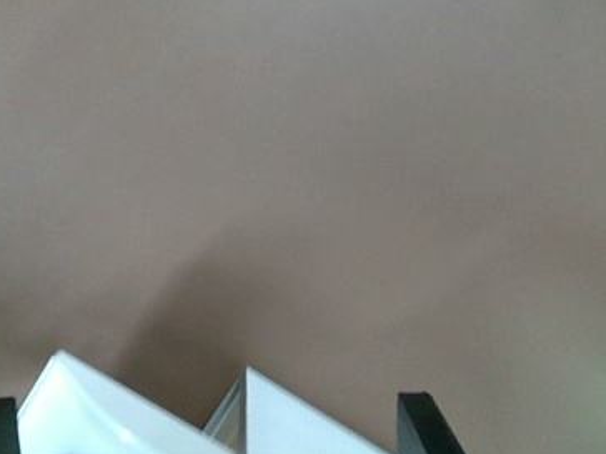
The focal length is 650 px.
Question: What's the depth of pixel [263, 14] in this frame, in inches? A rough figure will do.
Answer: 23

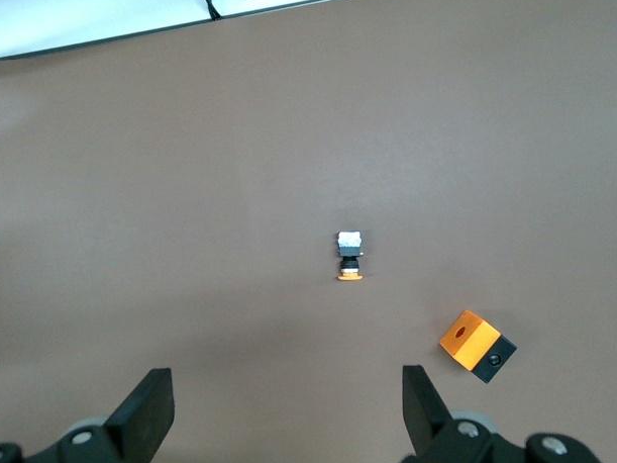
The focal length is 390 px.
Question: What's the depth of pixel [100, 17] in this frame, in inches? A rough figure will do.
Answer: 25

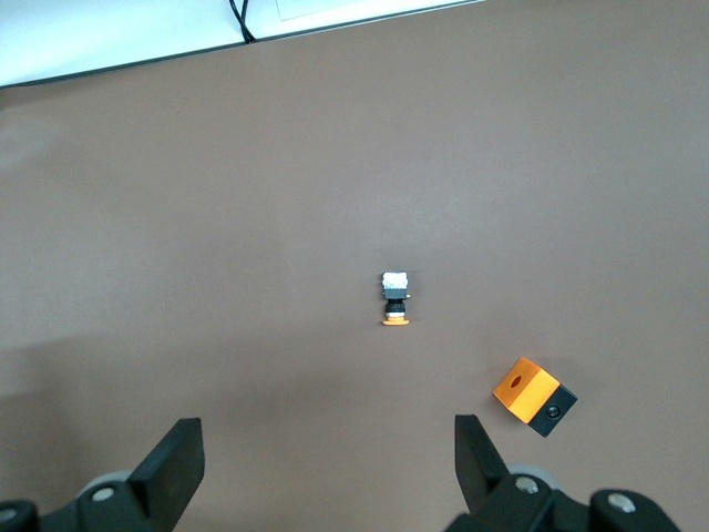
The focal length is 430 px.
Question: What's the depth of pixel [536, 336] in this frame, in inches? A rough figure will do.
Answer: 25

